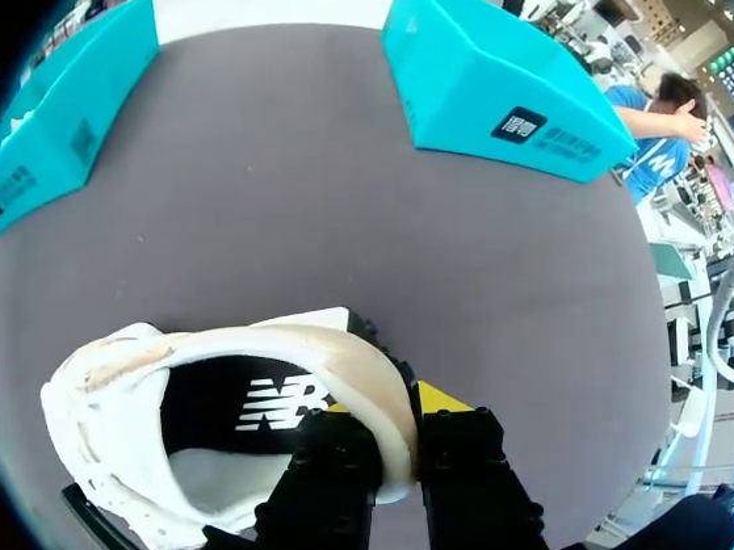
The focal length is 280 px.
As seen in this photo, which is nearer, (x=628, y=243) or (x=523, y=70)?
(x=523, y=70)

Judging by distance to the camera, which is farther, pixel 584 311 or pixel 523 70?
pixel 584 311

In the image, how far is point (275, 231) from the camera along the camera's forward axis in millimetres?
225

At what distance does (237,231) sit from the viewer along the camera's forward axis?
0.22m

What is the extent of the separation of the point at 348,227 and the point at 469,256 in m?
0.12

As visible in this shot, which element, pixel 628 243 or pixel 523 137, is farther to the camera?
pixel 628 243

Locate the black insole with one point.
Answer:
(244, 412)

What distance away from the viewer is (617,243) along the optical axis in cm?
36.1

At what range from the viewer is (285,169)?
0.24m

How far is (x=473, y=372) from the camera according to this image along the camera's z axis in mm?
229

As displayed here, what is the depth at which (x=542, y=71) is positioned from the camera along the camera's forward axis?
393mm

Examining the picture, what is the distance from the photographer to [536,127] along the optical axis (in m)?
0.24

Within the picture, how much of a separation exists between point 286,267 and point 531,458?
318mm

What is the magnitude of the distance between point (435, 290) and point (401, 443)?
179 millimetres

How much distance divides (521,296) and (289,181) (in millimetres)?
264

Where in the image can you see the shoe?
(130,404)

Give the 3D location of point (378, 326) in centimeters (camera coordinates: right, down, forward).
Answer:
(0.9, 4.2, 22.3)

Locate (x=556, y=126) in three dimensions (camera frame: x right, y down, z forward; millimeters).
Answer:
(217, -181, 236)

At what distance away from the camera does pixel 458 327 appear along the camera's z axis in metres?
0.24
